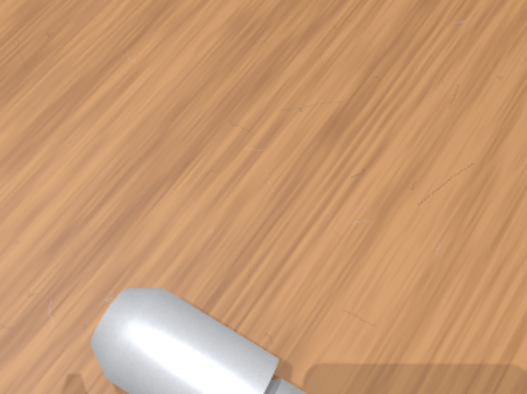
Estimate the camera's range to the plug located at (203, 377).
12.5 cm
How far does the plug located at (203, 377) sit to either side of the jaws?
left by 0.3 cm
